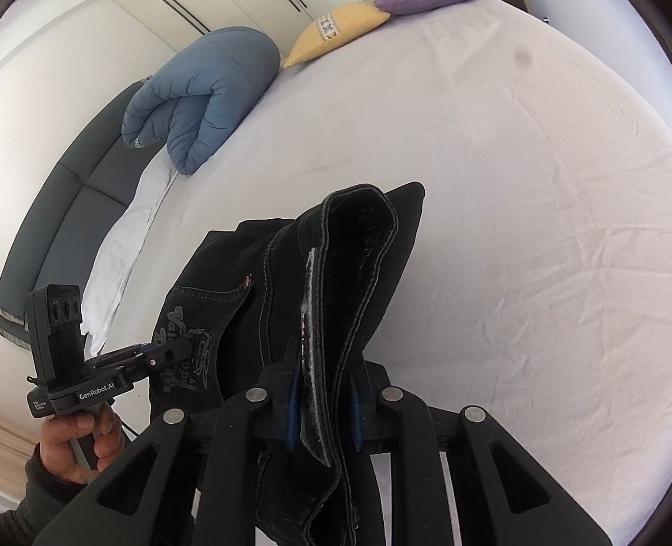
Question: What's the depth of the surface at (510, 293) in this frame?
Answer: 187 mm

Question: I need to know which of the surface at (371, 304) and the surface at (435, 183) is farther from the camera.
Answer: the surface at (435, 183)

Question: What's the distance to the surface at (319, 47) from the camera position?
Answer: 721 mm

Question: Where along the depth axis is the surface at (320, 185), counting from the camera?
Answer: 392 mm

Question: How far away does the surface at (490, 207) sit from the point where this was shot?
Answer: 226 mm

